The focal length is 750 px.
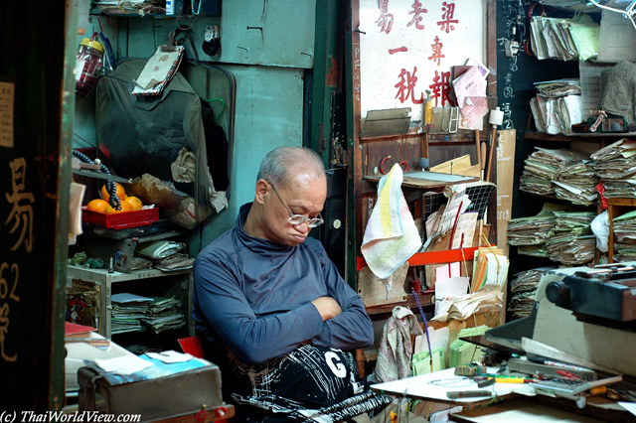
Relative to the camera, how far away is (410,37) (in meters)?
4.40

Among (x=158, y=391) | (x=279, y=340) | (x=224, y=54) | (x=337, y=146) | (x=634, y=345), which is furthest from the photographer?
(x=224, y=54)

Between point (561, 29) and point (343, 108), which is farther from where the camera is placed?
point (561, 29)

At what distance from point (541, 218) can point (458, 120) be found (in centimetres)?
115

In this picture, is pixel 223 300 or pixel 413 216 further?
pixel 413 216

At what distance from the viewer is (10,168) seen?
2.00 metres

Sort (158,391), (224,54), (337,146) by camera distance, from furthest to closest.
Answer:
1. (224,54)
2. (337,146)
3. (158,391)

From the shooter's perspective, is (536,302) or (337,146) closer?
(536,302)

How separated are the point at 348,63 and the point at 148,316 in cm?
226

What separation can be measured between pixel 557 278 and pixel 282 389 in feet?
4.10

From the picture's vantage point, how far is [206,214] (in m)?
5.27

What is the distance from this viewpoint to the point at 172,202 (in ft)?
17.2

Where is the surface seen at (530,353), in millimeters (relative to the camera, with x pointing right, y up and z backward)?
(789, -530, -2781)

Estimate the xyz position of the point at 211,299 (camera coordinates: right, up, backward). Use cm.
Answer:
(-46, -38, -322)

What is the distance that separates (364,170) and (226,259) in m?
1.19

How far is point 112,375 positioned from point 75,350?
293 millimetres

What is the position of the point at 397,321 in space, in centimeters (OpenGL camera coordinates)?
(44, -62, -421)

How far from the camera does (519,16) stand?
17.4 ft

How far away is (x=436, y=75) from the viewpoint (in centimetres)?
458

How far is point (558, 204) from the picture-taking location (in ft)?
18.1

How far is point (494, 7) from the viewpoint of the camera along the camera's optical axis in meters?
4.76

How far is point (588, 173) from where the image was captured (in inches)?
199

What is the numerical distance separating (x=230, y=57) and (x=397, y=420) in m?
2.87
